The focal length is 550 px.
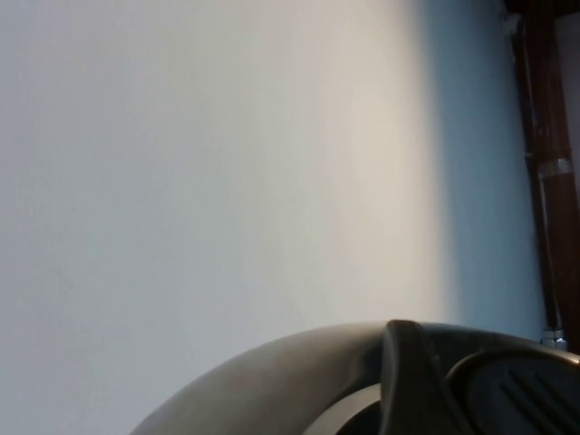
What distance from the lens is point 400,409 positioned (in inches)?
3.08

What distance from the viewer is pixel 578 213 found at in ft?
2.955

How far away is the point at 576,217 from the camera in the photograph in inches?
35.53

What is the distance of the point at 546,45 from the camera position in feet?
2.950

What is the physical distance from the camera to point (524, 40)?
913 millimetres

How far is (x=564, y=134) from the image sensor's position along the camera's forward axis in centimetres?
90.3

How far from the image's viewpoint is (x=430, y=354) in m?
0.095
